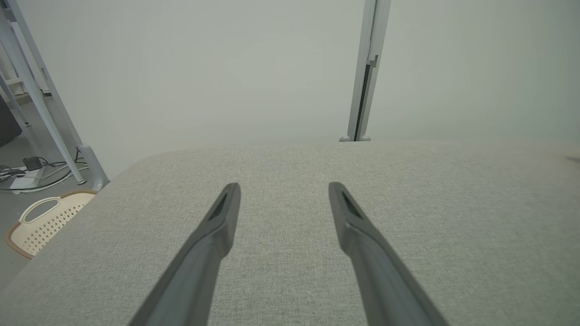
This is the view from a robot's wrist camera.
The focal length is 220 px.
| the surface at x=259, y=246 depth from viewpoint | 24.7 centimetres |
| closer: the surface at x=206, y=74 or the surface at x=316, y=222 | The surface at x=316, y=222 |
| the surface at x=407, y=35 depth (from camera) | 65.7 centimetres |
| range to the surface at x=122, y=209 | 31.5 centimetres |
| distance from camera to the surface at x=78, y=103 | 72.1 centimetres |
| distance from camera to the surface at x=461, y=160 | 40.3 centimetres |
